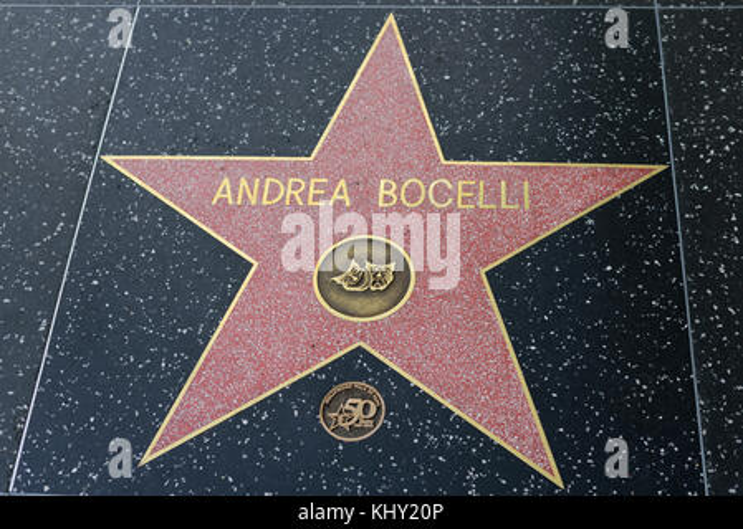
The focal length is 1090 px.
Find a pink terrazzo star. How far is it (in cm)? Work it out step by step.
Position in the image: (429, 319)
Opposite edges: (240, 290), (657, 171)
Size in pixels = √((657 − 240)² + (290 − 171)²) = 434 px
True size ≈ 65.6 cm
Depth = focal length × true size ÷ size in pixels = 1090 × 65.6 ÷ 434 = 164.8 cm
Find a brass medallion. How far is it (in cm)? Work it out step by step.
Position in the image: (363, 278)
Opposite edges: (315, 283), (414, 271)
Size in pixels = √((414 − 315)² + (283 − 271)²) = 100 px
True size ≈ 15.2 cm
Depth = focal length × true size ÷ size in pixels = 1090 × 15.2 ÷ 100 = 165.7 cm
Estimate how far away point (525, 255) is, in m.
1.671
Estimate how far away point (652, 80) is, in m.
1.785
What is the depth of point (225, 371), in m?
1.613
